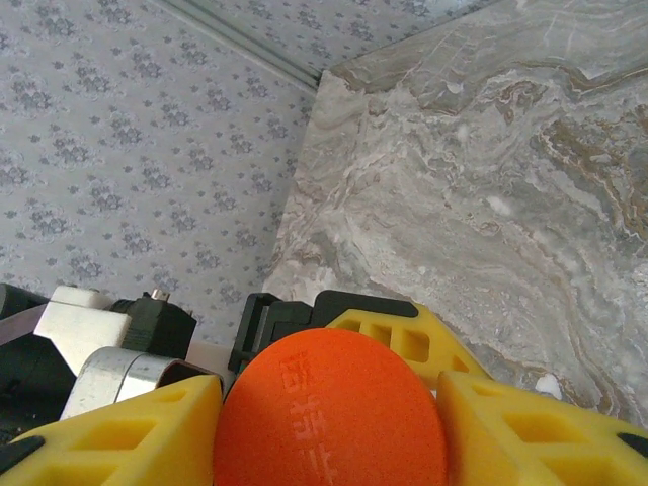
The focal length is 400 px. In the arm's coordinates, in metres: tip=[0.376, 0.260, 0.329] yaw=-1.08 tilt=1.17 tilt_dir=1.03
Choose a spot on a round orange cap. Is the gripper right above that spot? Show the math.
Round orange cap: at (334, 436)
Where the gripper would land: (329, 393)
Error right in the picture ≈ 0.012 m
Error up in the picture ≈ -0.010 m
Picture right, in the arm's axes = (cos(yaw), sin(yaw)) = (cos(-1.08), sin(-1.08)) = (0.471, -0.882)
Picture up, in the arm's axes = (-sin(yaw), cos(yaw)) = (0.882, 0.471)
Move = error right * picture right + error up * picture up = 0.012 * (0.471, -0.882) + (-0.010) * (0.882, 0.471) = (-0.003, -0.015) m
New position = tip + move = (0.376, 0.260) + (-0.003, -0.015) = (0.373, 0.245) m
Length of the move = sqrt((-0.003)^2 + (-0.015)^2) = 0.015 m
Lined up (within 0.02 m)? 0.015 < 0.02, so yes
